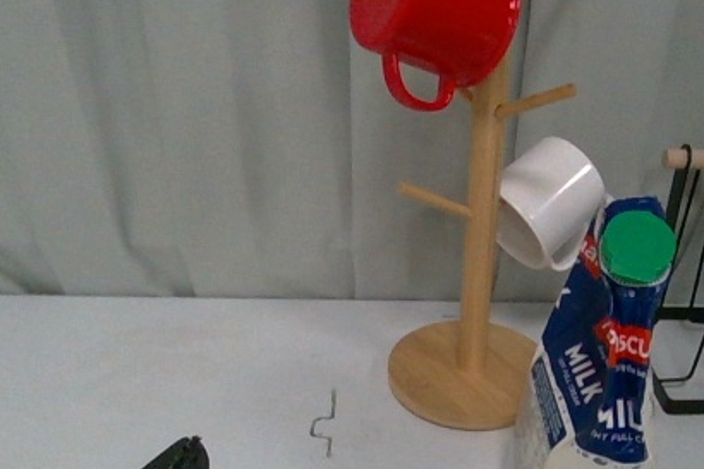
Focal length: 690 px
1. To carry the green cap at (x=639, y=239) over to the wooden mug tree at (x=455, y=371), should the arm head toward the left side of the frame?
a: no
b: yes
b: yes
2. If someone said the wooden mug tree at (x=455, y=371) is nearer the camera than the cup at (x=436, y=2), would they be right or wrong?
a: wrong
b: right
a: wrong
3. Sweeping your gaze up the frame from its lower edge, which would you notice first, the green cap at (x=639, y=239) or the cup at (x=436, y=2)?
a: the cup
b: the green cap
b: the green cap
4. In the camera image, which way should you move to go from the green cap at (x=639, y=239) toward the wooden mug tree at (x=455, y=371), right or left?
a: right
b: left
b: left
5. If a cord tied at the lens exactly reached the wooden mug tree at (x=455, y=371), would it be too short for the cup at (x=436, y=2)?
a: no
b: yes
a: no
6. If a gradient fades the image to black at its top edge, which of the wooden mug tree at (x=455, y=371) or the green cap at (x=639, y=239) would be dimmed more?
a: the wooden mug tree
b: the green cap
b: the green cap
